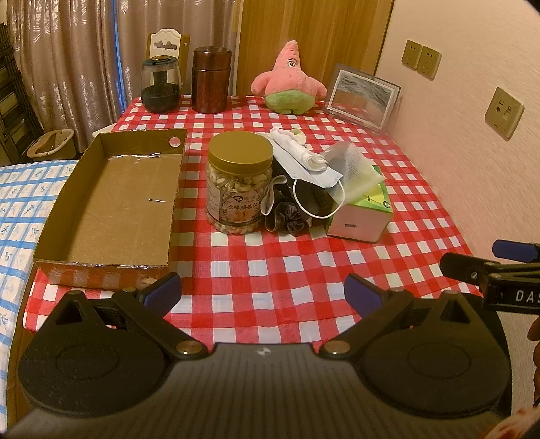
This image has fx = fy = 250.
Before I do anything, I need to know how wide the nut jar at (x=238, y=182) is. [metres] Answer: 0.105 m
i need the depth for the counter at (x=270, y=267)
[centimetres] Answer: 36.2 cm
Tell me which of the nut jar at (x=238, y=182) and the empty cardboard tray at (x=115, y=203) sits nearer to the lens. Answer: the nut jar
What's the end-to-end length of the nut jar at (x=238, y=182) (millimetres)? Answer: 159 mm
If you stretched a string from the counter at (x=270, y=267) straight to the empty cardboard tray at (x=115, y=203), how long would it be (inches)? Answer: 11.8 in
